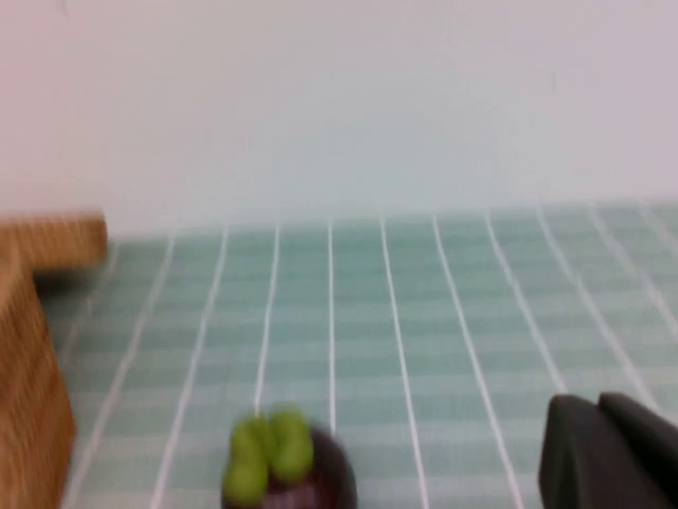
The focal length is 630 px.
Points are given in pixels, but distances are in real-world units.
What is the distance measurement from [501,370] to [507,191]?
213 mm

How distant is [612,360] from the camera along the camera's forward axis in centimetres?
42.0

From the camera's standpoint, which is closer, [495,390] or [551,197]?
[495,390]

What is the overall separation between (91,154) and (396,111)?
0.258 m

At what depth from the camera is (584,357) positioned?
1.386 ft

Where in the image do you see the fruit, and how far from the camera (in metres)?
[289, 471], 0.303 metres

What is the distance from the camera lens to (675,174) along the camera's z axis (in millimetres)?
567

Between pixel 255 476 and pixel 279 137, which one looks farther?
pixel 279 137

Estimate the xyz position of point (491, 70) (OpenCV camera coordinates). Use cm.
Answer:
(12.9, -15.3, 51.2)

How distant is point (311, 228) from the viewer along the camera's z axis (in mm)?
583

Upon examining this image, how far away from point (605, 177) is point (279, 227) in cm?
29.3

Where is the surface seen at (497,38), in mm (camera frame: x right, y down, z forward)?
(130, -173, 499)

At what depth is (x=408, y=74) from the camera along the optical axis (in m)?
0.512

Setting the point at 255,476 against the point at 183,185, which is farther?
the point at 183,185

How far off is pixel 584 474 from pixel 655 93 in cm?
52.4

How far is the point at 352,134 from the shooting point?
1.762 feet

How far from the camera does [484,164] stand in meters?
0.556

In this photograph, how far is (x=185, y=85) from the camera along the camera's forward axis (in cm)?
51.1
